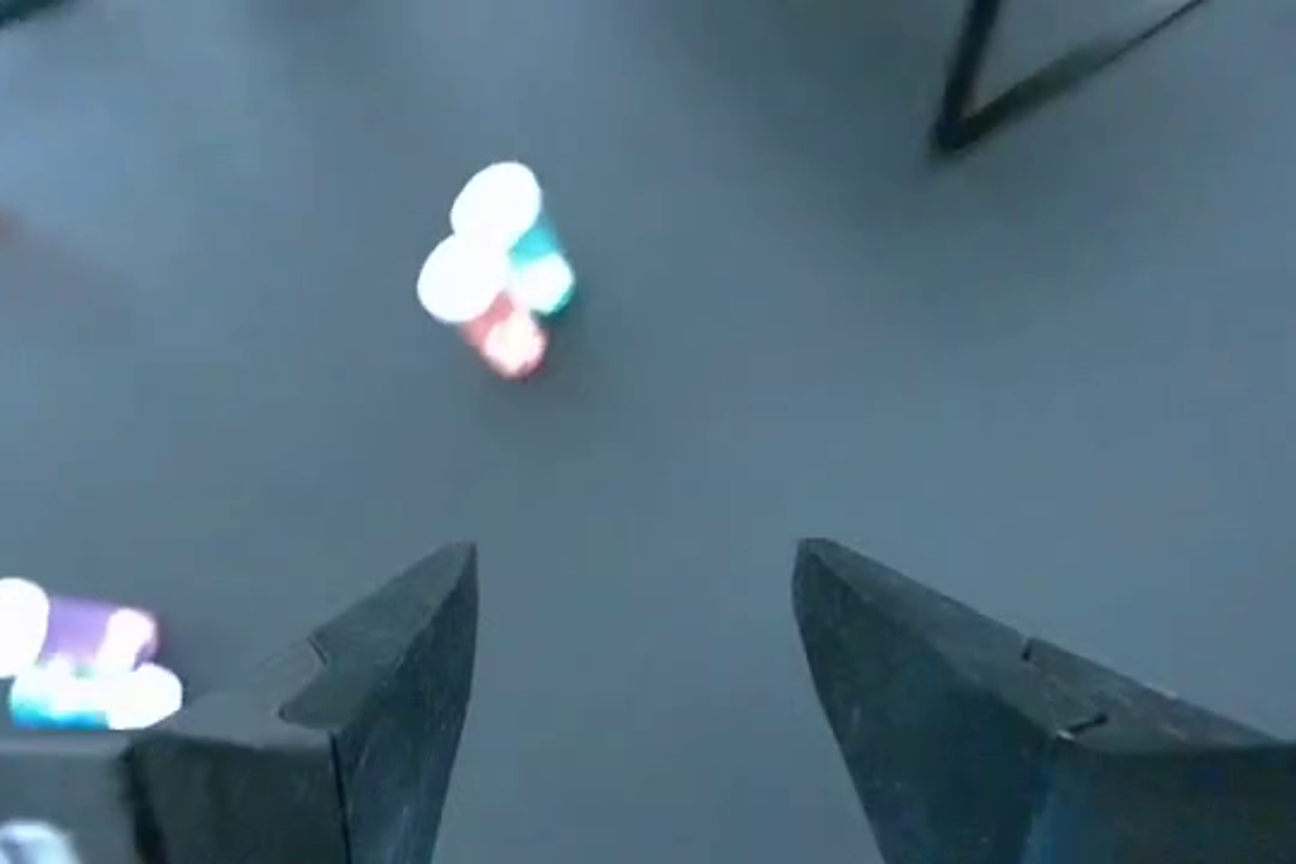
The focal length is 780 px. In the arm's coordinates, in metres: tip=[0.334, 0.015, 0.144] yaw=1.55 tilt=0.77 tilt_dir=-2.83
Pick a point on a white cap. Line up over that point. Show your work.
White cap: at (10, 613)
Going straight down, the gripper lands at: (740, 655)
Error right in the image ≈ -0.231 m
Error up in the image ≈ 0.013 m
Image right, in the arm's axes = (cos(yaw), sin(yaw)) = (cos(1.55), sin(1.55)) = (0.021, 1.000)
Image up, in the arm's axes = (-sin(yaw), cos(yaw)) = (-1.000, 0.021)
Move = error right · image right + error up · image up = -0.231 · (0.021, 1.000) + 0.013 · (-1.000, 0.021) = (-0.018, -0.231) m
New position = tip + move = (0.334, 0.015) + (-0.018, -0.231) = (0.316, -0.216) m
Length of the move = √((-0.018)² + (-0.231)²) = 0.232 m
Lined up before moving (within 0.02 m)? 0.232 ≥ 0.02, so no
